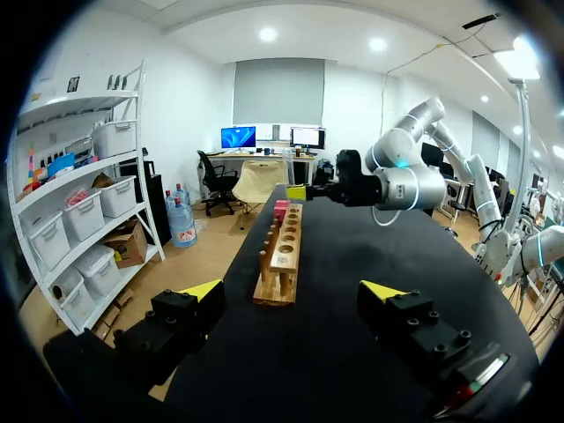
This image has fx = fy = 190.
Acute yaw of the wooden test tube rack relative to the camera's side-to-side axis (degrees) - 81 degrees
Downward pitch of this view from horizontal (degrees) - 22 degrees
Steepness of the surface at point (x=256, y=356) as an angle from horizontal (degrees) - 0 degrees
